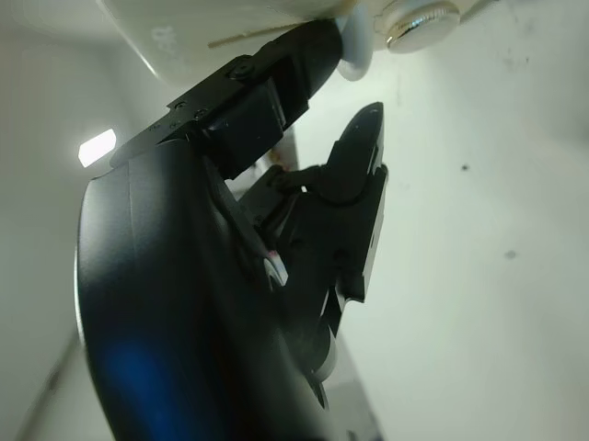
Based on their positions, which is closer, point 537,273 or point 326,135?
point 537,273

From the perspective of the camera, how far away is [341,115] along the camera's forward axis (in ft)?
0.83

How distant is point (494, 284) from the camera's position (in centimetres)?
15.1

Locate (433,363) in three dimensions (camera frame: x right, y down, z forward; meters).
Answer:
(0.124, 0.128, 0.232)

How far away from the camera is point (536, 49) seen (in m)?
0.10

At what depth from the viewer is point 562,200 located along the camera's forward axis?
0.11 meters

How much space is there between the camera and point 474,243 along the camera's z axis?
0.510ft

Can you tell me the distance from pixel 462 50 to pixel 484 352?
17.6cm

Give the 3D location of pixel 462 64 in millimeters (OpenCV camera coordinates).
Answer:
(85, -72, 131)

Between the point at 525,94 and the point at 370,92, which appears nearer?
the point at 525,94

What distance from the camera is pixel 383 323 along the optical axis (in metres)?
0.30

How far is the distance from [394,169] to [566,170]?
103mm

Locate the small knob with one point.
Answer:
[421, 12]

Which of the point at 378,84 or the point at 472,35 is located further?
the point at 378,84

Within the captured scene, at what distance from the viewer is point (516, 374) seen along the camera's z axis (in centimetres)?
15.3

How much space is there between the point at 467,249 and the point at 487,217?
0.03 meters

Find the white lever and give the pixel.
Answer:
[355, 47]

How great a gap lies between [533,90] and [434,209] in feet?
0.28

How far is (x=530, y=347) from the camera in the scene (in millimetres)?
141
